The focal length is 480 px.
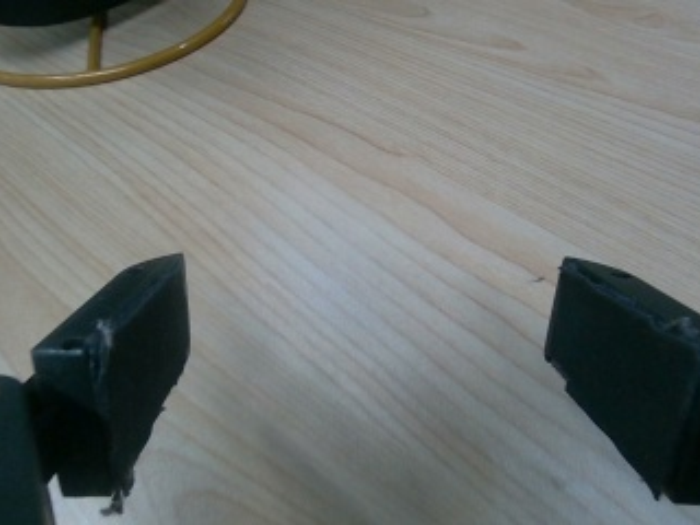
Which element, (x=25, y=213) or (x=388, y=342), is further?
(x=25, y=213)

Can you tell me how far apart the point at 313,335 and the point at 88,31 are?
20.6 centimetres

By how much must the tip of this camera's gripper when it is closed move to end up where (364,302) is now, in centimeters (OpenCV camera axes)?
(0.2, 0.6, 3.1)

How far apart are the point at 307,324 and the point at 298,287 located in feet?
0.04

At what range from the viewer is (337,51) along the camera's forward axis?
22.2cm

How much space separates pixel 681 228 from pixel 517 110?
0.244 ft

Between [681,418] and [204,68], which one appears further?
[204,68]

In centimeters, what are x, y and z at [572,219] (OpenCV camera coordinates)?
(7.5, -1.4, 16.5)

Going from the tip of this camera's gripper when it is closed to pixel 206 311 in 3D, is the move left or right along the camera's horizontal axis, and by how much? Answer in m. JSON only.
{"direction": "left", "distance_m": 0.045}

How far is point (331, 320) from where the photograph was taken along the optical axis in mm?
140

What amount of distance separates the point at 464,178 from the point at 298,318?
0.08m

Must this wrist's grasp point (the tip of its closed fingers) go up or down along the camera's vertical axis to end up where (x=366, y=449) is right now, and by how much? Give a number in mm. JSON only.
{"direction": "down", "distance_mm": 40}

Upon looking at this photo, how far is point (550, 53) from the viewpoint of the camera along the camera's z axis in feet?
0.73

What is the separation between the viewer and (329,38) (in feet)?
0.75

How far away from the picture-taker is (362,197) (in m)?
0.17

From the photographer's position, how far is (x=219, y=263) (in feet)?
0.49

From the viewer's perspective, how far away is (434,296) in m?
0.15

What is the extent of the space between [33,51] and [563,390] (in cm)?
26.6

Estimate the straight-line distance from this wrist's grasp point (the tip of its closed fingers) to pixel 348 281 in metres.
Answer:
0.04

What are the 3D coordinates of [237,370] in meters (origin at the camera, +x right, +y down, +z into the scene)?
(-0.031, 0.030, 0.130)

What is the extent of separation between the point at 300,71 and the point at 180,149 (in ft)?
0.22

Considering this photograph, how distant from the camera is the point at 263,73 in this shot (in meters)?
0.21

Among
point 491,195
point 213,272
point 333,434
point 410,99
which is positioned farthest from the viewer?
point 410,99

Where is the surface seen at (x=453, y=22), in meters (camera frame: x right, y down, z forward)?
(0.051, -0.119, 0.238)

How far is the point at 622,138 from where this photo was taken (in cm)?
18.9

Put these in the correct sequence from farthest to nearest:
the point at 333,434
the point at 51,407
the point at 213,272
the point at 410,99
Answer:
the point at 410,99, the point at 213,272, the point at 333,434, the point at 51,407

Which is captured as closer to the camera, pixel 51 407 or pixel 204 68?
pixel 51 407
